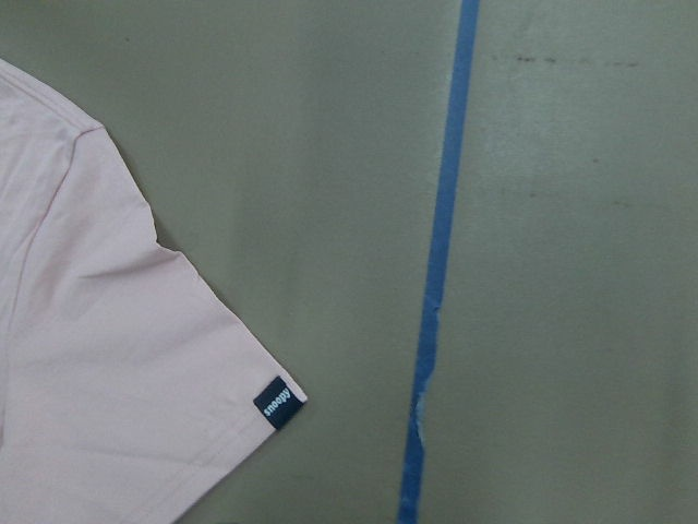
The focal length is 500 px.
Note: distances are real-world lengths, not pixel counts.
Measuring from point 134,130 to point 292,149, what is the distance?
0.101 meters

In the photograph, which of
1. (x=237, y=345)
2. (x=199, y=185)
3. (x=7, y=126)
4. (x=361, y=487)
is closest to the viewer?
(x=361, y=487)

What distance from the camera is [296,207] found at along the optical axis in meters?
0.286

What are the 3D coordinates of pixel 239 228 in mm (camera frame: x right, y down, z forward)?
(-63, -18, 288)

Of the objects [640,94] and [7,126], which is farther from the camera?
[7,126]

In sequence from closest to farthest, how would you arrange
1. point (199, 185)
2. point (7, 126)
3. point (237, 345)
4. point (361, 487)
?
point (361, 487) → point (237, 345) → point (199, 185) → point (7, 126)

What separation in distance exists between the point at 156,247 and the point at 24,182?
0.100 meters

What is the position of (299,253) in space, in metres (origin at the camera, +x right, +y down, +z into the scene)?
(-0.028, -0.004, 0.280)

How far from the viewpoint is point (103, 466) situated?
0.272 m

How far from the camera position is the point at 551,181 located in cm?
26.9

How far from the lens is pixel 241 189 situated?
29.2 centimetres

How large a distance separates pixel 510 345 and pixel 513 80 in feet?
0.481

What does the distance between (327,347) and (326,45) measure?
7.02 inches

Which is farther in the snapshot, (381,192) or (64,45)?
(64,45)

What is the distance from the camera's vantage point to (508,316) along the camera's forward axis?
259mm

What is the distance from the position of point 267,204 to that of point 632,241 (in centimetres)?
19.5

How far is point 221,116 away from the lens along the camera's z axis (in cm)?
30.2

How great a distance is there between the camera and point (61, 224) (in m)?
0.302

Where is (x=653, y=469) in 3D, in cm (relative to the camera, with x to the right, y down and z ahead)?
(14.3, 9.9, 23.7)

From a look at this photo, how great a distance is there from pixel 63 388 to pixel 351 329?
0.165 meters

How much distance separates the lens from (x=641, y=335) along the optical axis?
0.816ft

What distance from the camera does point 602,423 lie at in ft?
0.800

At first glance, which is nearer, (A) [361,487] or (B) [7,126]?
(A) [361,487]
